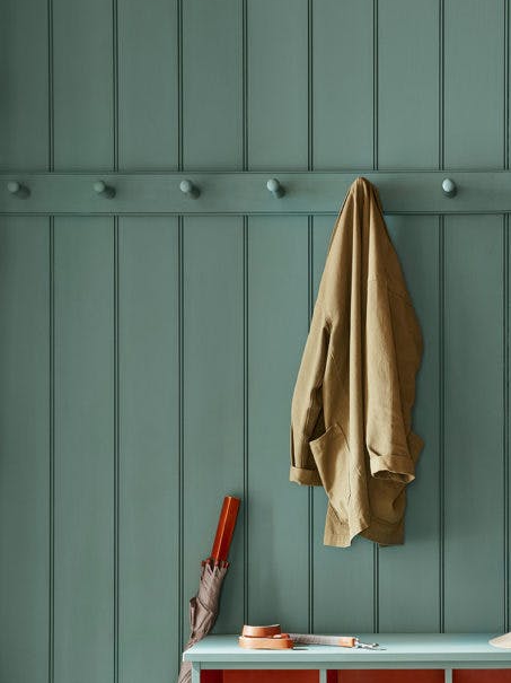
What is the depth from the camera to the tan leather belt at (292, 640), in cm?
258.2
